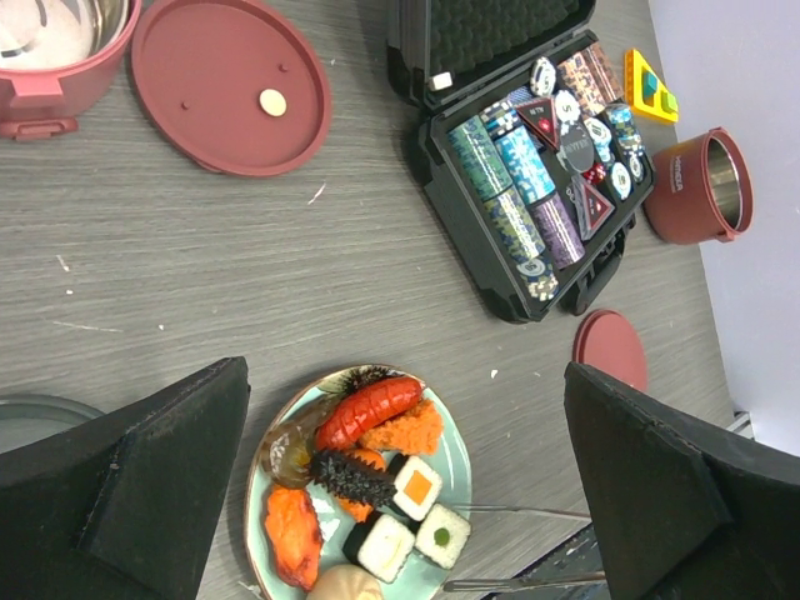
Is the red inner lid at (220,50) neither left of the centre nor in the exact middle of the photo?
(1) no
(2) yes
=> 1
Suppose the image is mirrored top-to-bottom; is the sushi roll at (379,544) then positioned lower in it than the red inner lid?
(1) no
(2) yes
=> 1
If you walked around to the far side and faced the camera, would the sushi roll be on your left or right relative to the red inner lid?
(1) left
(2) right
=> 1
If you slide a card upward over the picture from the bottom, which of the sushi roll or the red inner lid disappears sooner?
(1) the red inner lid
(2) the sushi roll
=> 2
